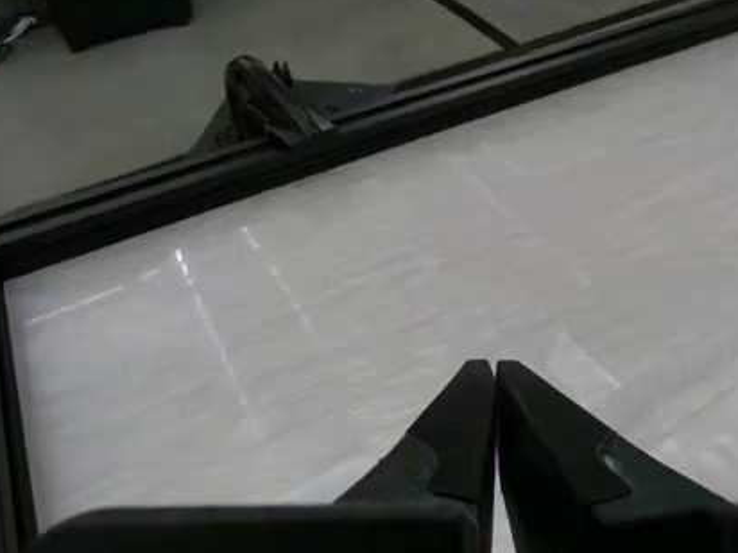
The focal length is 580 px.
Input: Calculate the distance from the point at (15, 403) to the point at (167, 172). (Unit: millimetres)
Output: 123 millimetres.
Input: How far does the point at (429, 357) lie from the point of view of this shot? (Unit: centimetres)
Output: 22.5 centimetres.
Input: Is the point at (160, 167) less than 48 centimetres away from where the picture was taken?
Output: Yes.
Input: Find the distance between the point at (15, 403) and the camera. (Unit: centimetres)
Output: 22.9 centimetres.
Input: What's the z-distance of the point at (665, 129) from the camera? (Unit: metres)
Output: 0.310 metres.
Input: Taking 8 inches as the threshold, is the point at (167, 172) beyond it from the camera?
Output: Yes.
